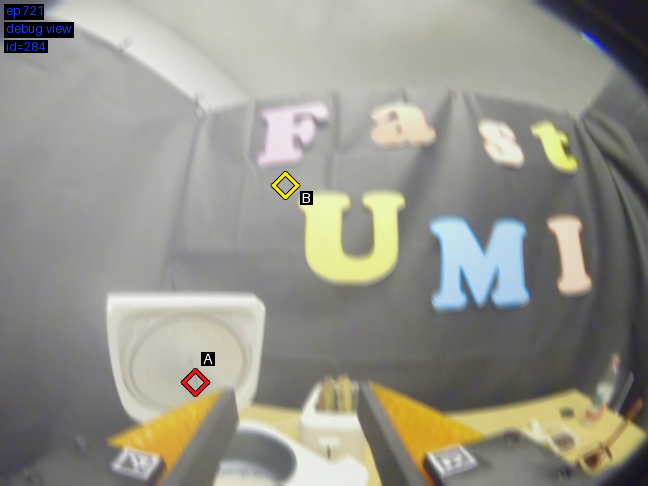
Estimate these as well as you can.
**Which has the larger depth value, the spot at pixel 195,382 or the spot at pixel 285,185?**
the spot at pixel 285,185

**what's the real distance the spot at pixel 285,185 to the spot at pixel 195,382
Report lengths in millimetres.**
811 millimetres

